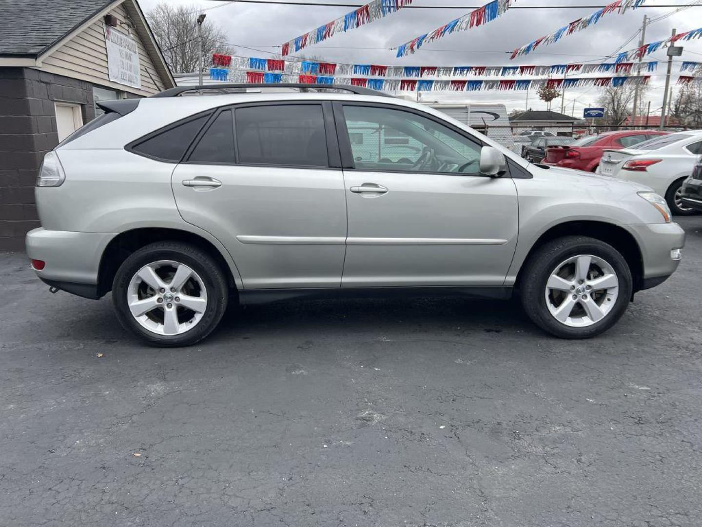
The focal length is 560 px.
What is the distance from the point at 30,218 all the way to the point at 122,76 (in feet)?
16.7

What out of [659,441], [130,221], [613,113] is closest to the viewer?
[659,441]

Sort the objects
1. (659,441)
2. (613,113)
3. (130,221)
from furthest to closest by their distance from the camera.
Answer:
(613,113) → (130,221) → (659,441)

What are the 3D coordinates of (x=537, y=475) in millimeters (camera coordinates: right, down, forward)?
(867, 982, 2604)

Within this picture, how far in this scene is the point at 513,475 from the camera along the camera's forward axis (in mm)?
2607

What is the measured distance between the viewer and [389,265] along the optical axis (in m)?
4.06

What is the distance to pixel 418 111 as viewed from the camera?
4145 mm

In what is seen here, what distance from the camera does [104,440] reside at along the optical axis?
9.52 ft

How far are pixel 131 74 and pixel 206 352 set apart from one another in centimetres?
1031

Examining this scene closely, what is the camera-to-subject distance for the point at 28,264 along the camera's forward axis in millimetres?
7016

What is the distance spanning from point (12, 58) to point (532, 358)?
288 inches

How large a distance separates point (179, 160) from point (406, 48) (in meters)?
12.6

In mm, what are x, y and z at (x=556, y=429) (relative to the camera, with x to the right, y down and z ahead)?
(1100, 884, 2998)

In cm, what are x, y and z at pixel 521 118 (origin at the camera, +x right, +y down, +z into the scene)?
(2176, -1847, 7150)

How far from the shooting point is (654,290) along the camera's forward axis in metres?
5.66

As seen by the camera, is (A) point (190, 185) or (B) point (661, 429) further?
(A) point (190, 185)

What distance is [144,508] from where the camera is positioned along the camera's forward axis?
2381 mm

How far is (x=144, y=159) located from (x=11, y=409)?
1772mm

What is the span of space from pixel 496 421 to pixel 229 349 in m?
1.98

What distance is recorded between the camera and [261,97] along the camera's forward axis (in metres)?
4.09

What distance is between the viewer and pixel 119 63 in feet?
37.8

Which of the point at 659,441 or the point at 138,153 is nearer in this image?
the point at 659,441

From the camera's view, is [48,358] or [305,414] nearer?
[305,414]
